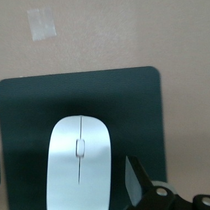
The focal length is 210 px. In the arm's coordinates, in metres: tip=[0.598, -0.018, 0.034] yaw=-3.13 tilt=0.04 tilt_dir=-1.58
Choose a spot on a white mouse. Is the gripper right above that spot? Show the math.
White mouse: pixel (80, 163)
Spot straight below the gripper: (65, 146)
Gap right in the picture ≈ 0.014 m
Gap up in the picture ≈ -0.013 m
Picture right, in the arm's axes = (cos(yaw), sin(yaw)) = (cos(-3.13), sin(-3.13)) = (-1.000, -0.012)
Picture up, in the arm's axes = (-sin(yaw), cos(yaw)) = (0.012, -1.000)
Move = gap right × picture right + gap up × picture up = 0.014 × (-1.000, -0.012) + (-0.013) × (0.012, -1.000) = (-0.014, 0.013) m
Goal = tip + move = (0.598, -0.018) + (-0.014, 0.013) = (0.584, -0.005) m
Distance to move = √((-0.014)² + 0.013²) = 0.019 m
Lined up (within 0.02 m)? 0.019 < 0.02, so yes
